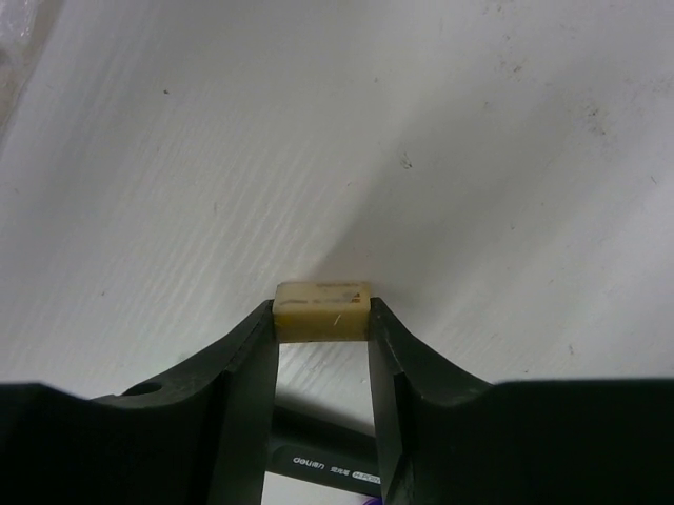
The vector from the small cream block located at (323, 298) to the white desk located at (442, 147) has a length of 2.5 in.
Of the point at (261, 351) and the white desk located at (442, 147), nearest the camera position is the point at (261, 351).
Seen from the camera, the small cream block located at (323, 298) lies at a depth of 5.4 in.
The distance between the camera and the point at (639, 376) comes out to 6.5 in.
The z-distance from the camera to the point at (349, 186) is 5.5 in.
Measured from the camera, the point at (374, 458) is 6.4 in away.
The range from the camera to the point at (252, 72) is 5.0 in.
